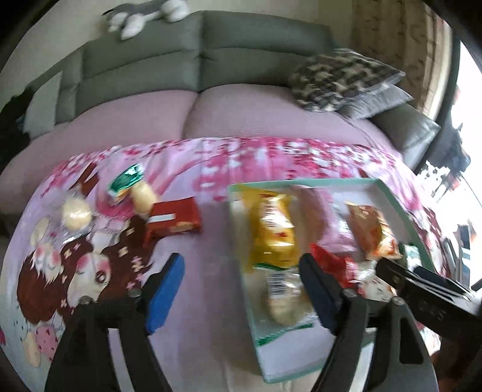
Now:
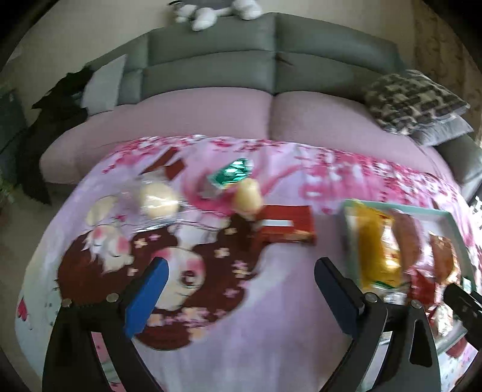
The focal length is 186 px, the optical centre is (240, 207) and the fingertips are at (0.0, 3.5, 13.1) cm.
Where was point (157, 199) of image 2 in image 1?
[72, 214]
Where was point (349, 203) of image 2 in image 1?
[236, 188]
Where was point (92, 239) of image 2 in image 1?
[36, 258]
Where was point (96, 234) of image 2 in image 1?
[38, 253]
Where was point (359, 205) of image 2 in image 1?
[244, 188]
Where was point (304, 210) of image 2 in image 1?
[188, 202]
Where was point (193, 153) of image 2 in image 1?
[107, 165]
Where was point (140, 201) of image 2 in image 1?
[61, 218]
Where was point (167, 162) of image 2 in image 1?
[87, 177]
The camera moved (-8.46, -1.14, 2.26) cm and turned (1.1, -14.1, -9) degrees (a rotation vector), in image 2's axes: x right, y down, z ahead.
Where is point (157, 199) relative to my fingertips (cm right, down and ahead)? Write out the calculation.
Same point in image 1: (72, 214)
Lens distortion: too large to triangulate
Depth ≈ 20.8 cm
Right of the camera ≈ -10.0 cm
Down from the camera ≈ -1.0 cm
From the fingertips = (right, down, depth) - fingertips = (-10.0, -1.0, 20.8) - (0.0, 3.5, 13.1) = (-10.0, -4.5, 7.7) cm
Between the fingers? no
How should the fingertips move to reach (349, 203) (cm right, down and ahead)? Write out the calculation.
Same point in image 1: (236, 188)
Lens distortion: too large to triangulate
Depth ≈ 20.9 cm
Right of the camera ≈ 14.1 cm
Down from the camera ≈ -0.5 cm
From the fingertips = (right, down, depth) - fingertips = (14.1, -0.5, 20.9) - (0.0, 3.5, 13.1) = (14.1, -4.0, 7.8) cm
Between the fingers? no
